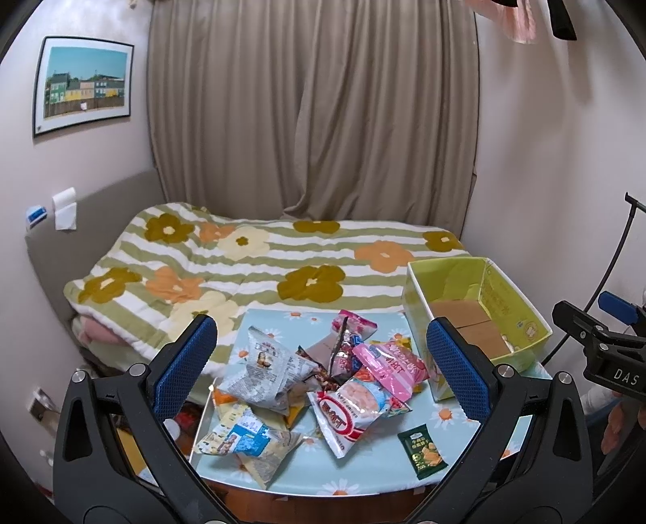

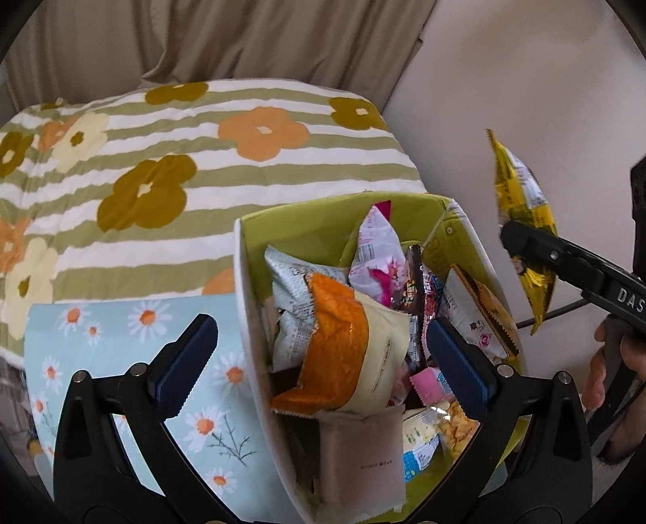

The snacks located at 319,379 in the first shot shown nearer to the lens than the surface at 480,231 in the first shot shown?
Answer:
Yep
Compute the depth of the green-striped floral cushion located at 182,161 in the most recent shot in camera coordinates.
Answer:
0.58 meters
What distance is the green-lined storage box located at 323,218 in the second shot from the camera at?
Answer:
0.24 meters
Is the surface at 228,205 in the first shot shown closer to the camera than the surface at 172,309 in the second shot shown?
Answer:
Nope
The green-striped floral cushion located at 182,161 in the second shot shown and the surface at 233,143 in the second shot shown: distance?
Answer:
0.16 meters
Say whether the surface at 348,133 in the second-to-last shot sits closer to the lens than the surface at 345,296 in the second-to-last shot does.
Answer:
Nope
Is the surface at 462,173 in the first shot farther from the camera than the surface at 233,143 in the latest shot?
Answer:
Yep
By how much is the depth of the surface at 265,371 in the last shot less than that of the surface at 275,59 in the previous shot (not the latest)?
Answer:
0.99 meters
